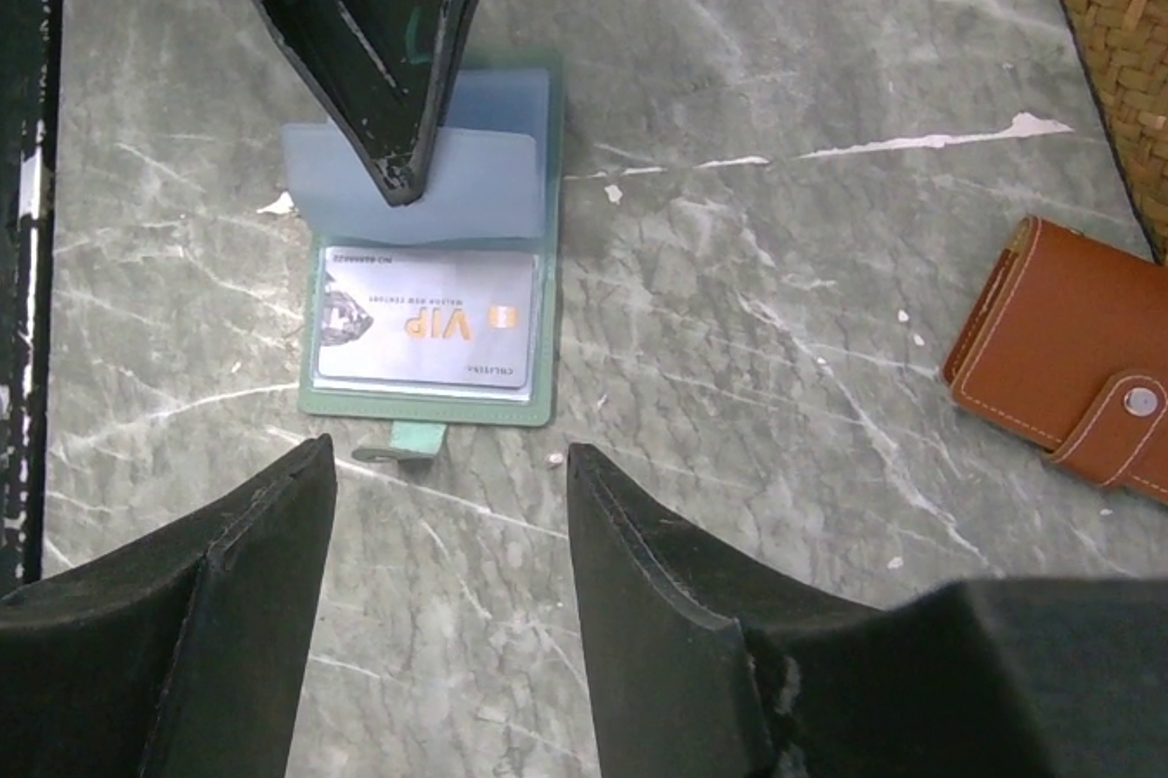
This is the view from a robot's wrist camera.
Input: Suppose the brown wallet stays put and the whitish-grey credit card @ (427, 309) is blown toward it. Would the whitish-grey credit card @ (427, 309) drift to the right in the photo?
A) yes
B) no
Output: A
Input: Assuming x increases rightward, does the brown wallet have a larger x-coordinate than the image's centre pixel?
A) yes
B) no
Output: A
